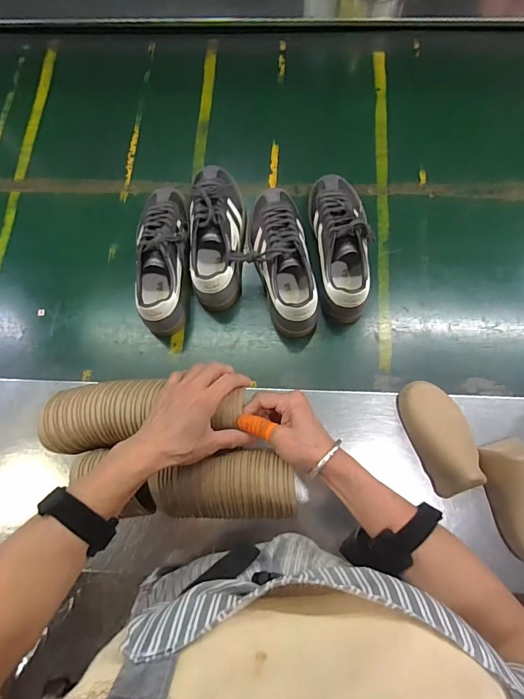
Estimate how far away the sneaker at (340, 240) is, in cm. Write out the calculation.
Opposite edges: (332, 174), (355, 322)
Actual span across the view ≈ 24.4 cm
Apparent span = sqrt((355 - 332)^2 + (322 - 174)^2) = 150 px
Focal length ≈ 400 px
Depth = focal length * actual span / apparent span = 400 * 24.4 / 150 = 65.1 cm
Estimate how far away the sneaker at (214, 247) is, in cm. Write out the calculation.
Opposite edges: (218, 166), (218, 312)
Actual span across the view ≈ 24.3 cm
Apparent span = 312 - 166 = 146 px
Depth = focal length * actual span / apparent span = 400 * 24.3 / 146 = 66.6 cm
